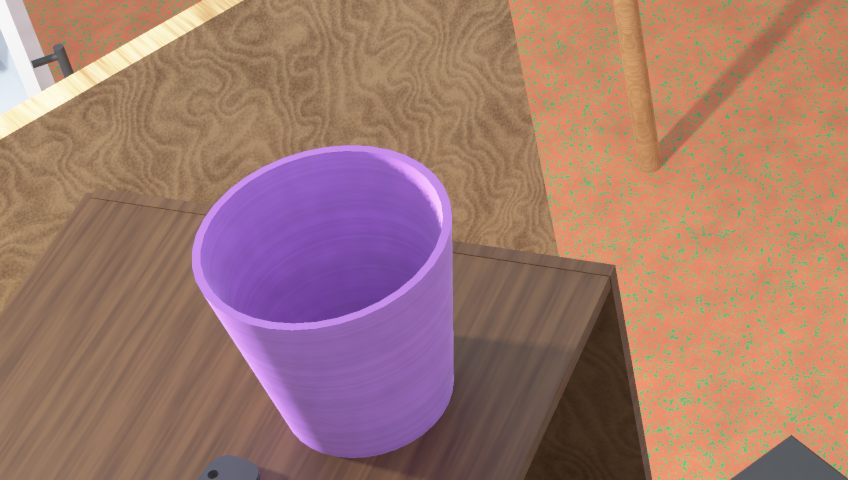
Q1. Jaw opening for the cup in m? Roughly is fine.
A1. 0.08 meters

